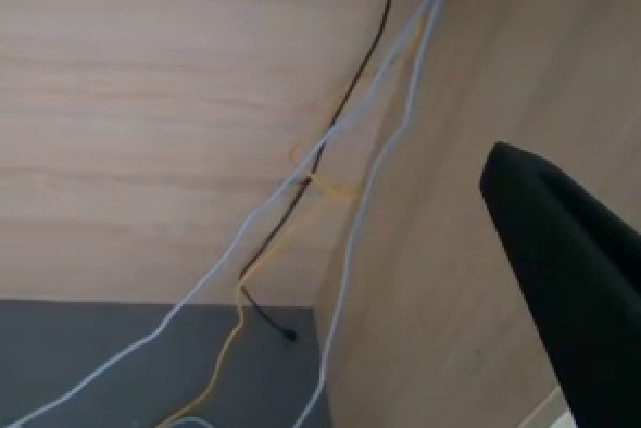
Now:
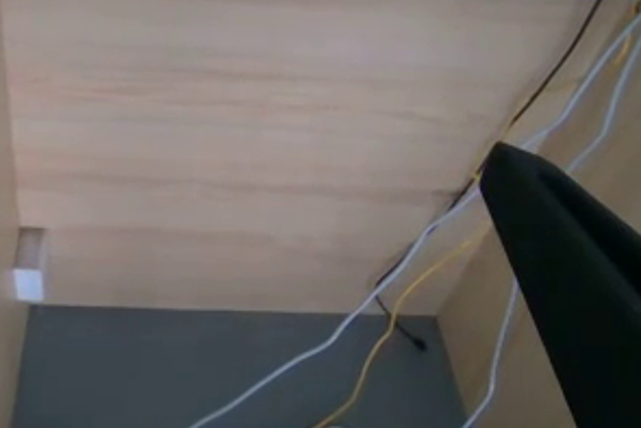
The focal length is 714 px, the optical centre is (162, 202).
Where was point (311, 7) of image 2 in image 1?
out of view
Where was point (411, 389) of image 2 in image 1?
[273, 381]
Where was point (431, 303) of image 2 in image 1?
[300, 293]
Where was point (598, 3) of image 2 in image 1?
out of view
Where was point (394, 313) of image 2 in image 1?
[266, 306]
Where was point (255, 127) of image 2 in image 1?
[81, 114]
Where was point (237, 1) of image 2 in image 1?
out of view
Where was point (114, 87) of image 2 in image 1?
out of view
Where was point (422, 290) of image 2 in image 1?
[289, 281]
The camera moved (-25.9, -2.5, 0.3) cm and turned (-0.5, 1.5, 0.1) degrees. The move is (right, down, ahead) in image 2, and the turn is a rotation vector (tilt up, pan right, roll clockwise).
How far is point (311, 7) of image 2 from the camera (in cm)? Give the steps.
Same point in image 1: out of view, so can't triangulate
Depth by eye: about 81.9 cm
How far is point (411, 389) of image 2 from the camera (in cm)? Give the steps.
Same point in image 1: (273, 381)
Lens distortion: small
Without the rotation = (273, 381) rotated by (0.5, -1.5, -0.1) degrees = (254, 374)
Disparity in x = 254 - 411 = -157 px
Pixels from centre = 254 - 162 = 92 px
Depth = (focal length * move right - pixels from centre * move ahead) / disparity = (714 * (-25.9) - 92 * 0.3) / (-157) = (-18492.6 - 27.6) / (-157) = -18520.2 / (-157) = 118.0 cm
